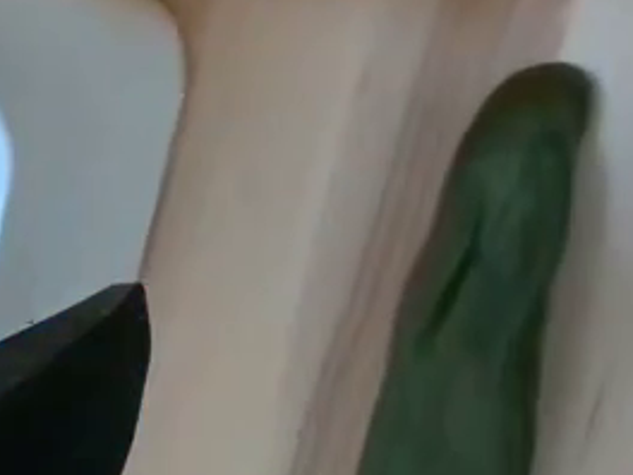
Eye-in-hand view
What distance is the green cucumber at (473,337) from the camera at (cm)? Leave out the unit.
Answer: 14
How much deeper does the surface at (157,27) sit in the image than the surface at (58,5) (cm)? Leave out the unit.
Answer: 4
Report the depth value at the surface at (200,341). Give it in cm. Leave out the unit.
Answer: 21
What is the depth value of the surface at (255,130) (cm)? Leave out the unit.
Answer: 19
